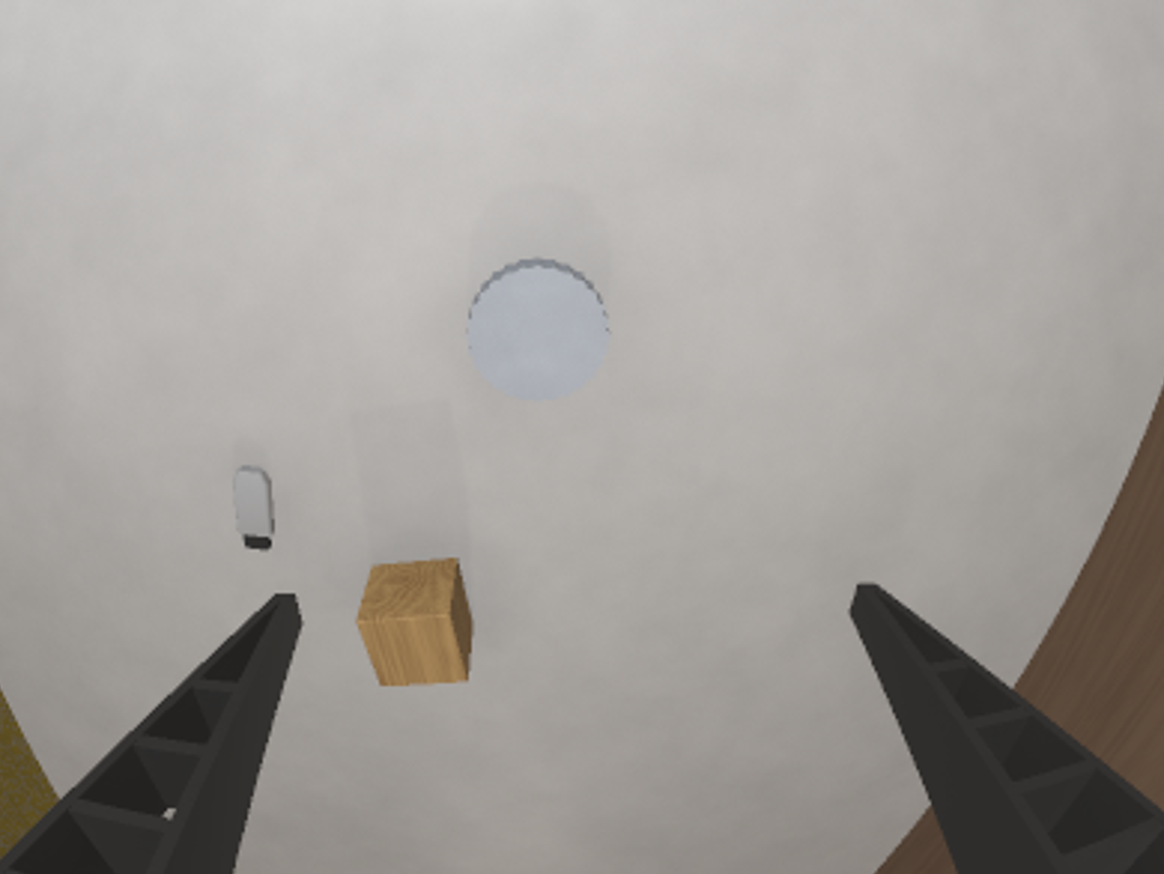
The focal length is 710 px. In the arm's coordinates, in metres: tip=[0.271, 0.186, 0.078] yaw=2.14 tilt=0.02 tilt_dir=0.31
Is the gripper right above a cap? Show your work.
Cap: pixel (538, 329)
Spot straight below the gripper: (554, 325)
Gap right in the picture ~ -0.006 m
Gap up in the picture ~ -0.002 m
Picture right, in the arm's axes = (cos(yaw), sin(yaw)) = (cos(2.14), sin(2.14)) = (-0.539, 0.842)
Picture up, in the arm's axes = (-sin(yaw), cos(yaw)) = (-0.842, -0.539)
Move = gap right * picture right + gap up * picture up = -0.006 * (-0.539, 0.842) + (-0.002) * (-0.842, -0.539) = (0.005, -0.004) m
Goal = tip + move = (0.271, 0.186) + (0.005, -0.004) = (0.276, 0.182) m
Distance to move = sqrt(0.005**2 + (-0.004)**2) = 0.006 m
Lined up (within 0.02 m)? 0.006 < 0.02, so yes
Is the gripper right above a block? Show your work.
Block: pixel (416, 621)
Spot straight below the gripper: (554, 325)
Gap right in the picture ~ -0.061 m
Gap up in the picture ~ -0.127 m
Picture right, in the arm's axes = (cos(yaw), sin(yaw)) = (cos(2.14), sin(2.14)) = (-0.539, 0.842)
Picture up, in the arm's axes = (-sin(yaw), cos(yaw)) = (-0.842, -0.539)
Move = gap right * picture right + gap up * picture up = -0.061 * (-0.539, 0.842) + (-0.127) * (-0.842, -0.539) = (0.140, 0.017) m
Goal = tip + move = (0.271, 0.186) + (0.140, 0.017) = (0.411, 0.203) m
Distance to move = sqrt(0.140**2 + 0.017**2) = 0.141 m
Lined up (within 0.02 m)? 0.141 >= 0.02, so no
